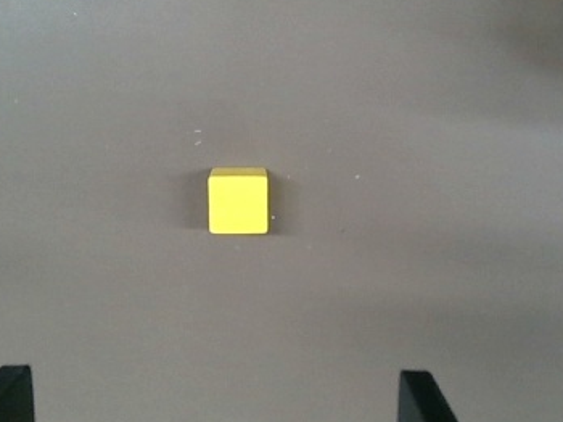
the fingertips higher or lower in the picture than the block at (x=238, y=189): lower
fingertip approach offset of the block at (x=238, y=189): 360 mm
